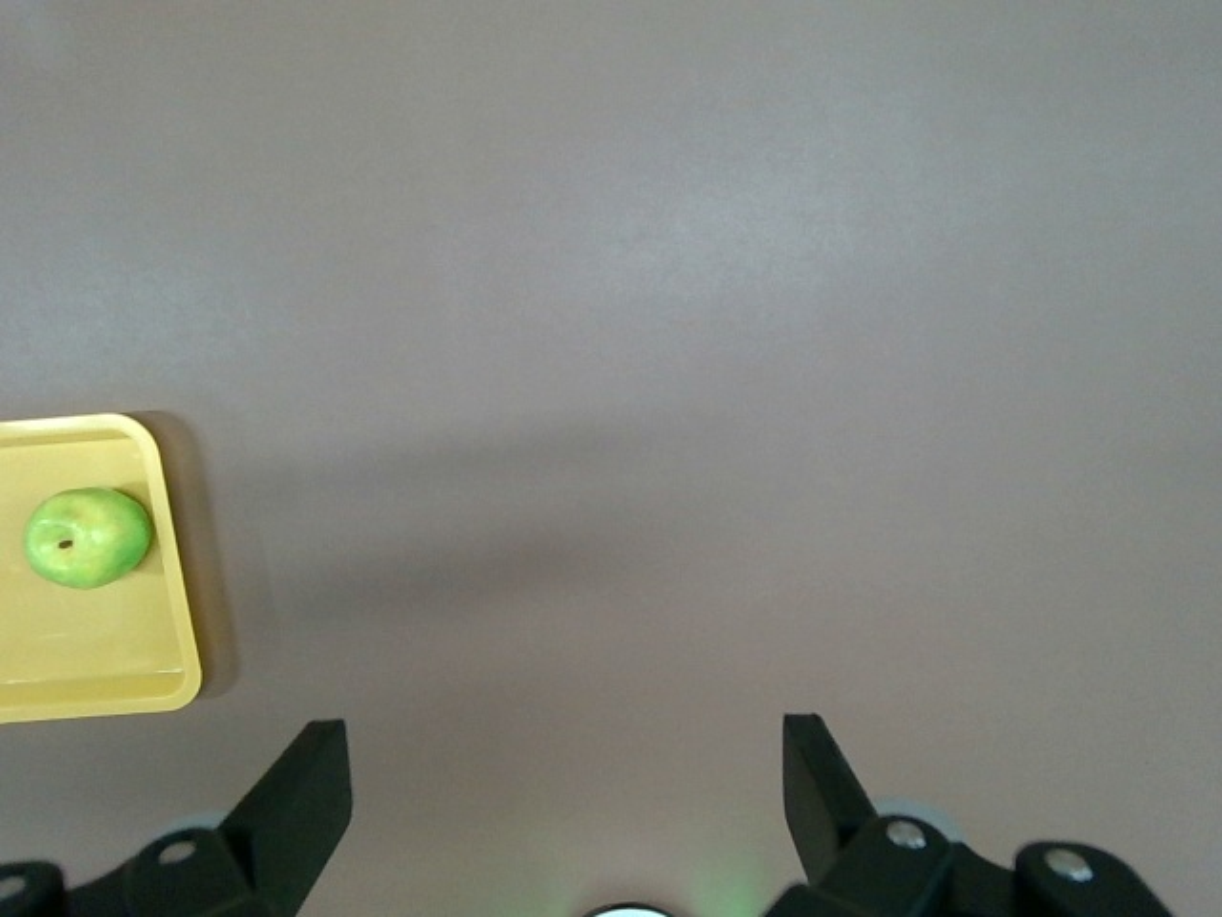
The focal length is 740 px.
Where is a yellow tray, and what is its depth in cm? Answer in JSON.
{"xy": [117, 669], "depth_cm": 66.4}
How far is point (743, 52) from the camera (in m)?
0.558
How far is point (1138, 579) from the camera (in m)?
0.626
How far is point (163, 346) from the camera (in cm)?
61.2
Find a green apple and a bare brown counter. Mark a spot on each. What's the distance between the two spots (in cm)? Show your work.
Green apple: pixel (88, 537), depth: about 57.3 cm
Bare brown counter: pixel (724, 346), depth: about 60.0 cm
Offset in the image plane: about 52.4 cm
Depth offset = 60.0 - 57.3 = 2.7 cm
Total distance = sqrt(offset in the image plane^2 + depth offset^2) = sqrt(52.4^2 + 2.7^2) = 52.5 cm
